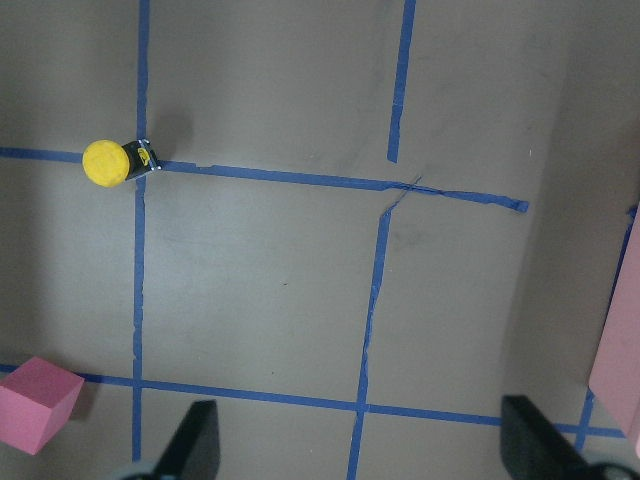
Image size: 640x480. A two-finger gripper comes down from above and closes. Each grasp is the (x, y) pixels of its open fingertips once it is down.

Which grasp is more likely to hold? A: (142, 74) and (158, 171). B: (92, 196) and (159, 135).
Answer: B

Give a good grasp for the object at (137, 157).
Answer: [[117, 129], [124, 196]]

